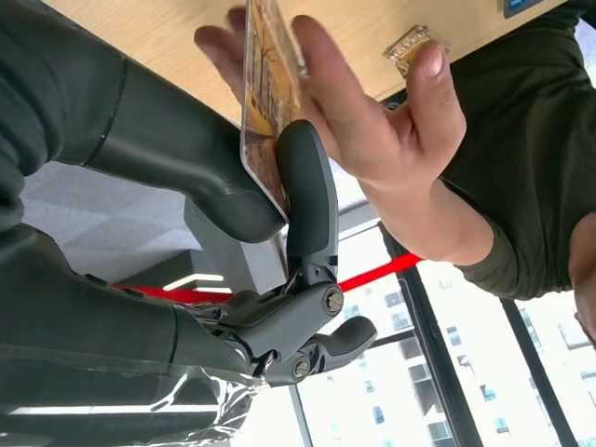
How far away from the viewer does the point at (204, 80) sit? About 44.3 cm.
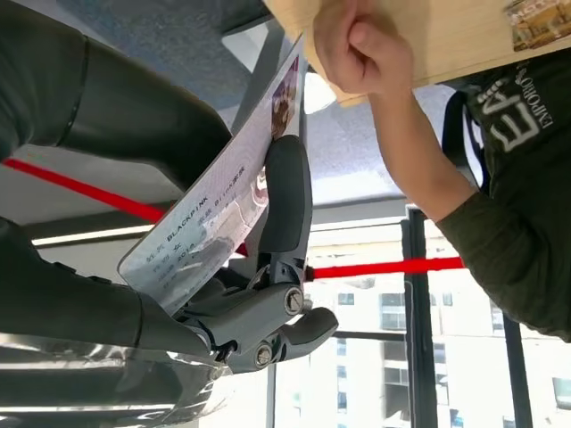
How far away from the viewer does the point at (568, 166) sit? About 60.5 cm.
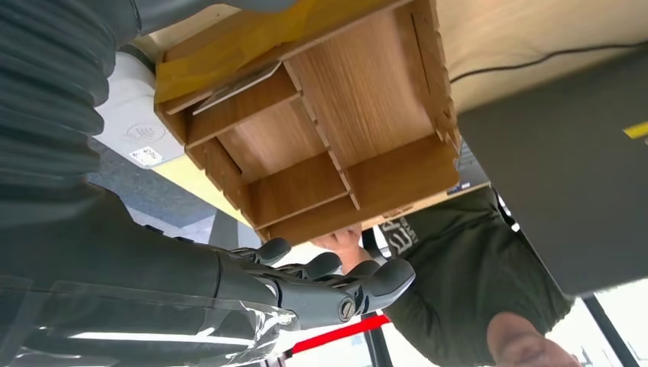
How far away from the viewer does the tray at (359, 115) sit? About 30.4 cm.
